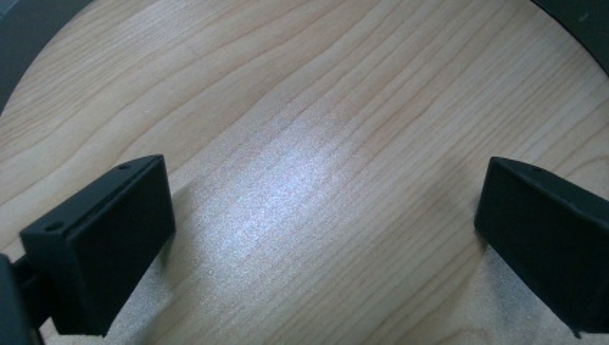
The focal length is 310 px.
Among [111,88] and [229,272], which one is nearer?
[229,272]

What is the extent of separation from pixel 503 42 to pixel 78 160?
16.7cm

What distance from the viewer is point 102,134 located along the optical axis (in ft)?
0.353

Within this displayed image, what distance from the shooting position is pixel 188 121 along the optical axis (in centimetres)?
11.0

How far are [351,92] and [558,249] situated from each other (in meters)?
0.078

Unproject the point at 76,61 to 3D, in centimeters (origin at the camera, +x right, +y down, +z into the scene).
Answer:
(-8.8, -4.3, 12.0)

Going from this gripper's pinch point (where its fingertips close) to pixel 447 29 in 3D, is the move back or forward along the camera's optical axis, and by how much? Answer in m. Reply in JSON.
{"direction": "forward", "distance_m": 0.018}

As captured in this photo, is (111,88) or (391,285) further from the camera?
(111,88)

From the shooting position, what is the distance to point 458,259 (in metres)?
0.094

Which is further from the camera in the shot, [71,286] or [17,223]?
[17,223]

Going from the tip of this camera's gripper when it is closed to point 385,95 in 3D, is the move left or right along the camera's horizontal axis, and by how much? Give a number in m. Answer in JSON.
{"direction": "right", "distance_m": 0.020}

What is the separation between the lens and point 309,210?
0.099 meters

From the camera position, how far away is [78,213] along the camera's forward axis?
0.057 metres

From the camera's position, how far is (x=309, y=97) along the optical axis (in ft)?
0.378

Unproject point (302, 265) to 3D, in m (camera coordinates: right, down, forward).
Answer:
(-0.001, 0.027, 0.092)

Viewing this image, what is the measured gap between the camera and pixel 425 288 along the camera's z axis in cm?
9.0

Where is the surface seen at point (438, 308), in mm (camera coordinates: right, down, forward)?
(38, 39, 88)

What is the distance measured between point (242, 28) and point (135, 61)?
0.044 meters

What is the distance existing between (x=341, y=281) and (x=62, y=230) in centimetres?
6.8

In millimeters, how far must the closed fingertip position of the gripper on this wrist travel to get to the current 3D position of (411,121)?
35

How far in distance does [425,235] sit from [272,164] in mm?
54

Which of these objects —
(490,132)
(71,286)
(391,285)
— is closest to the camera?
(71,286)

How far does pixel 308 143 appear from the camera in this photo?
10.8 cm

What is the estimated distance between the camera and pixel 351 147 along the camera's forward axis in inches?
4.23

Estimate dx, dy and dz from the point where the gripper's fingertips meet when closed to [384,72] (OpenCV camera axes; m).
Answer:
(0.021, -0.040, 0.009)

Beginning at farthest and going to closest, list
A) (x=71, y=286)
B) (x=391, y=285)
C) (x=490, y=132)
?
(x=490, y=132)
(x=391, y=285)
(x=71, y=286)

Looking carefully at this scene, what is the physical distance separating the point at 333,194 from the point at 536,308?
0.067 m
